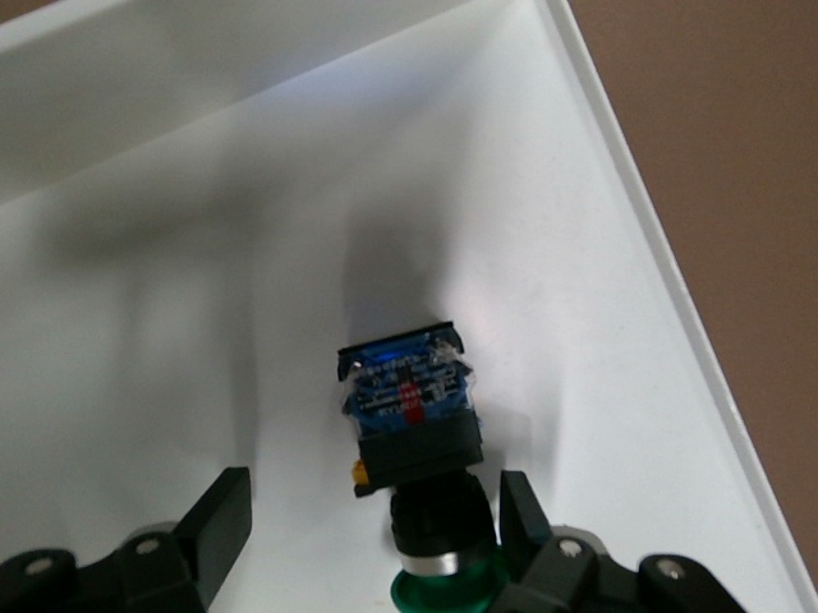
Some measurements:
What three-part shift, in the hand's frame, reaches the button @ (416, 422), in m?
Answer: 0.012m right / 0.032m up / 0.026m back
